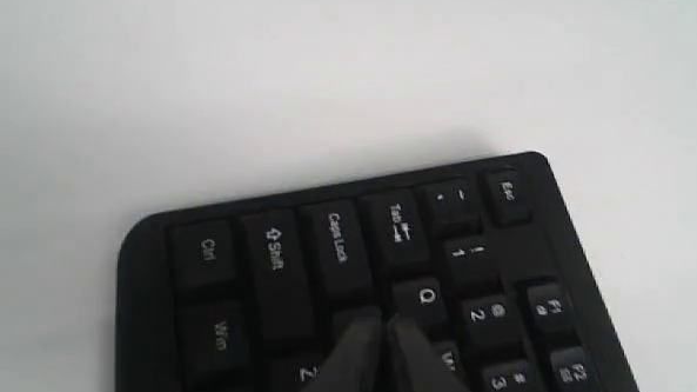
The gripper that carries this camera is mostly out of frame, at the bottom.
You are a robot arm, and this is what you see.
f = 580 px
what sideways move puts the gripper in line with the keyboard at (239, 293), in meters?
left 0.040 m
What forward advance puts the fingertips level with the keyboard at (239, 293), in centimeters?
4.8 cm
